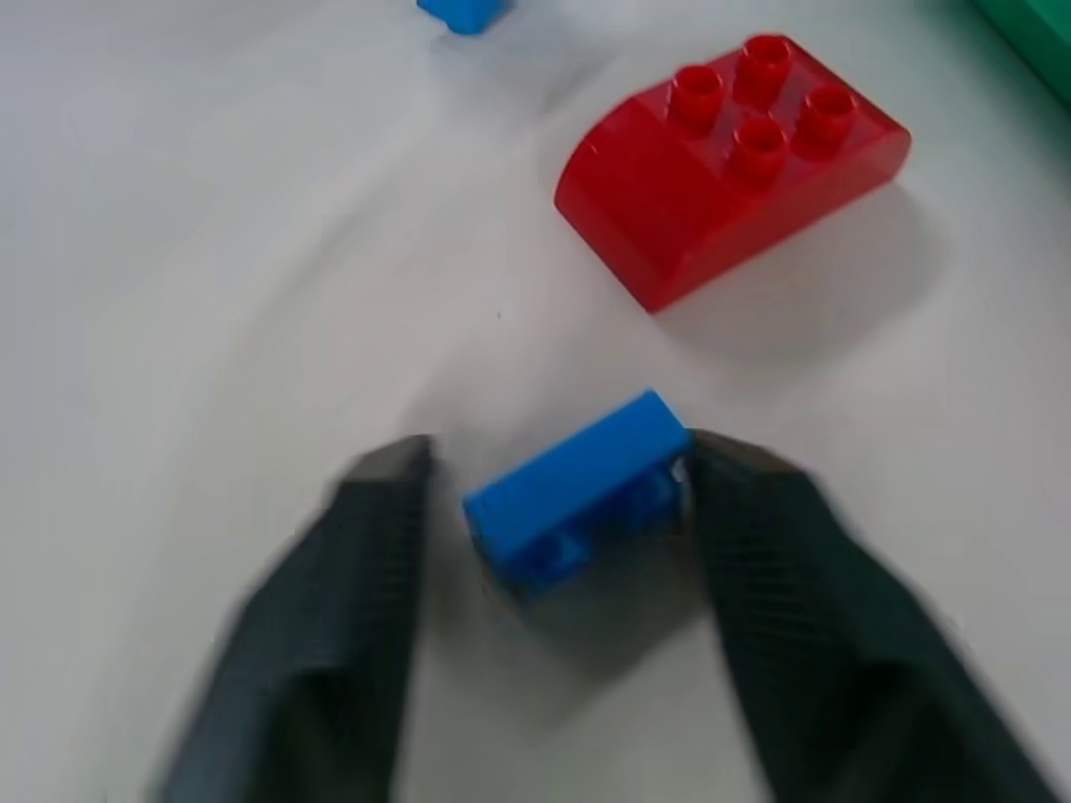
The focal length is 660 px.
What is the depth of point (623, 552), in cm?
10.1
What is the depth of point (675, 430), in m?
0.095
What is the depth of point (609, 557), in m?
0.101
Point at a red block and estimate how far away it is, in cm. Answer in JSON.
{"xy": [715, 163], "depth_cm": 11.3}
